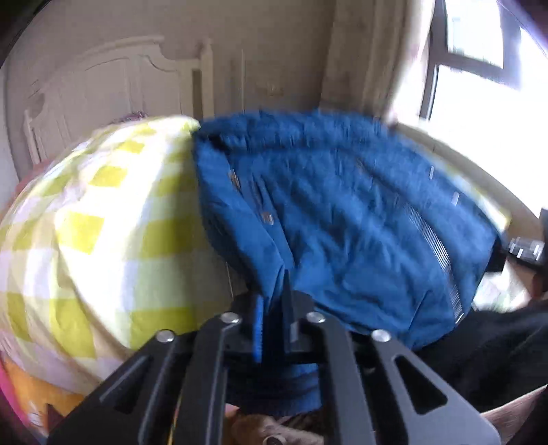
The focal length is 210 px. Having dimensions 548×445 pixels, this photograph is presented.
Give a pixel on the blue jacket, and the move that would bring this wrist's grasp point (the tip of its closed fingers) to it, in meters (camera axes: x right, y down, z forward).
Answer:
(343,212), offset (0.076, -0.048, 0.087)

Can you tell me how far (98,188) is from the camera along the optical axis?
200 millimetres

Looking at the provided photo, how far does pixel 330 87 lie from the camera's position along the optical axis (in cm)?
95.3

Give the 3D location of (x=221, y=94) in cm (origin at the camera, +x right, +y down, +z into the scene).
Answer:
(-30.6, -78.0, 107.1)

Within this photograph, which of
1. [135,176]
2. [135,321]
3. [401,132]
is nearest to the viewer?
[135,321]

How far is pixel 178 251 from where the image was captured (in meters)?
0.195

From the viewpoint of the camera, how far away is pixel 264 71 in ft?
3.451

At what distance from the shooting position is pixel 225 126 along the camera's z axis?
359mm

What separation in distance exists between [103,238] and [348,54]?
1.269 m

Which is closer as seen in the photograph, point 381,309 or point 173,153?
point 381,309

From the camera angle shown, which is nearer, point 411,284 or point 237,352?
point 237,352

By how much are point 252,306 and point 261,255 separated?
0.042 meters

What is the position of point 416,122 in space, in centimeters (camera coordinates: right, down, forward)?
(68.5, -48.6, 74.0)

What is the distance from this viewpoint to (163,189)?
265mm

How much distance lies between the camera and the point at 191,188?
275 millimetres

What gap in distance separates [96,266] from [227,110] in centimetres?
124.6

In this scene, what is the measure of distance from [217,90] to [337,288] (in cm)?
128.4

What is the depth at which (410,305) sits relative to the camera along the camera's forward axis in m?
0.150
